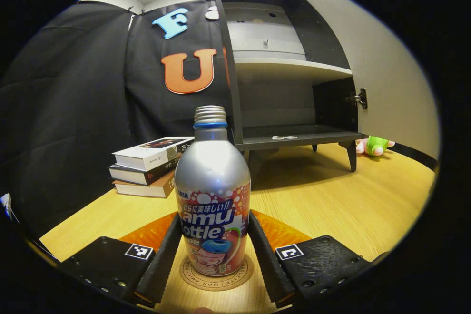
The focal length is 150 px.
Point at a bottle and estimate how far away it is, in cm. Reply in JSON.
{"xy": [211, 174], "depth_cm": 9.1}
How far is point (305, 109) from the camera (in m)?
0.51
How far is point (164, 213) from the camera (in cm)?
27.3
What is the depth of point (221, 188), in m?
0.09
